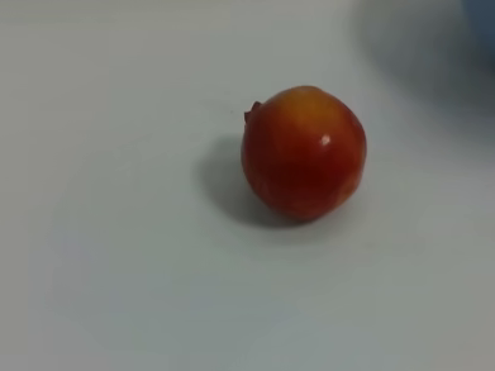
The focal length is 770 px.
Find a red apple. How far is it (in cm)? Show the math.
Pixel: (303, 138)
Endpoints: (303, 86), (303, 219)
Span in the image = 219 - 86 = 133 px
Physical span ≈ 7.7 cm
Depth = focal length * physical span / span in the image = 770 * 7.7 / 133 = 44.6 cm
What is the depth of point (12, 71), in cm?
55.8
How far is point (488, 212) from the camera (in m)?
0.47
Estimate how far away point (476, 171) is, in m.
0.49
